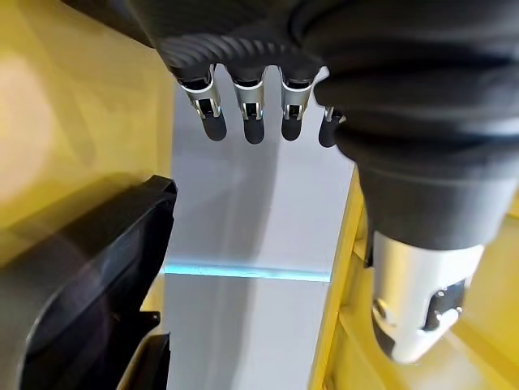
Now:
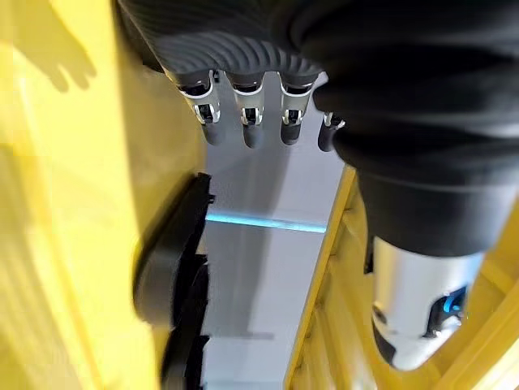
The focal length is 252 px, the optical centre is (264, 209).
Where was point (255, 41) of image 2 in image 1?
on the gripper
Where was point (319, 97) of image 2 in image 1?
on the gripper
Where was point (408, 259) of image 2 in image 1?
on the gripper
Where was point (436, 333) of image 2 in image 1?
on the gripper
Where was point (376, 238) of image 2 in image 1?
on the gripper
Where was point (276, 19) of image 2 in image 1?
on the gripper
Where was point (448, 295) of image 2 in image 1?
on the gripper
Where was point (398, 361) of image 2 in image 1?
on the gripper
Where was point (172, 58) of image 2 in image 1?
on the gripper
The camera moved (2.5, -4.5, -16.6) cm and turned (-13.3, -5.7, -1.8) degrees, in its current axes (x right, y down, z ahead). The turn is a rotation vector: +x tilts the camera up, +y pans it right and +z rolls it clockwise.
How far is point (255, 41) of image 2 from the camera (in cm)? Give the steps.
Same point in image 1: it moves with the camera, so can't triangulate
Estimated depth ≈ 7.6 cm
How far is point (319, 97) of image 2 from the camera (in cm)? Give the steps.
Same point in image 1: it moves with the camera, so can't triangulate
Estimated depth ≈ 6.6 cm
